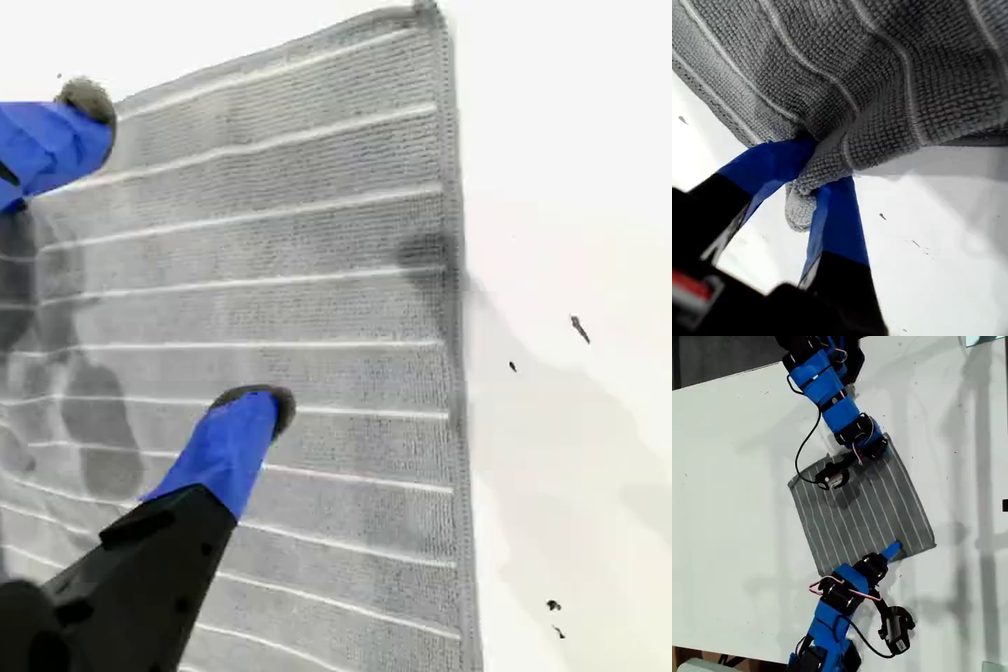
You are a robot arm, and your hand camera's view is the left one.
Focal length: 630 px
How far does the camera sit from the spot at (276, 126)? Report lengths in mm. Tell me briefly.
230 millimeters.
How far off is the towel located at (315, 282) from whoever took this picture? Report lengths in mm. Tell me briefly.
Depth: 227 millimeters.
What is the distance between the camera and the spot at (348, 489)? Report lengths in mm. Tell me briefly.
Somewhere near 234 millimeters.
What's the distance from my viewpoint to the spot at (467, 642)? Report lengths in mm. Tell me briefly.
The spot at (467, 642) sits about 212 millimeters away.
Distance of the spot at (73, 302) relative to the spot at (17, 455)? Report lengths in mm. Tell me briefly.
114 millimeters or so.
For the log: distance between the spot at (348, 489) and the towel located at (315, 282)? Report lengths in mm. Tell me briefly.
77 millimeters
